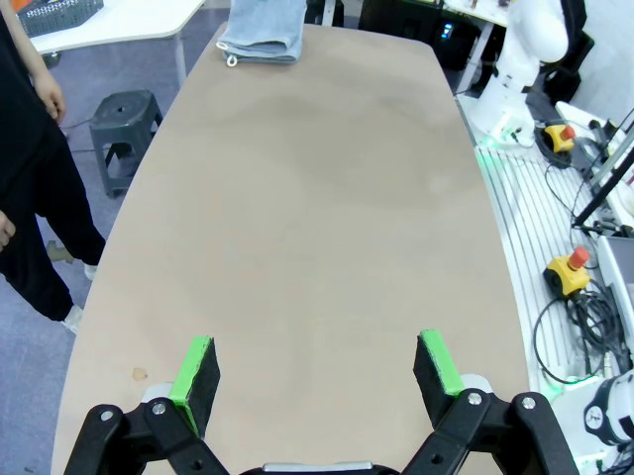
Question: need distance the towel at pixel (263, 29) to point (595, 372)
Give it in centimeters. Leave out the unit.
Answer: 100.4

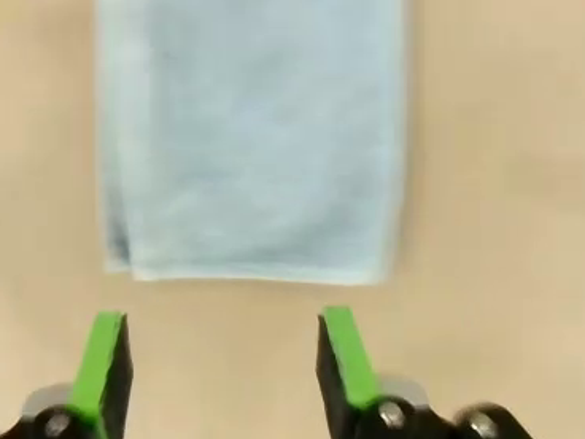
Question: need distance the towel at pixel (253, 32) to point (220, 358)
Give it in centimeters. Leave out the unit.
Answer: 21.0

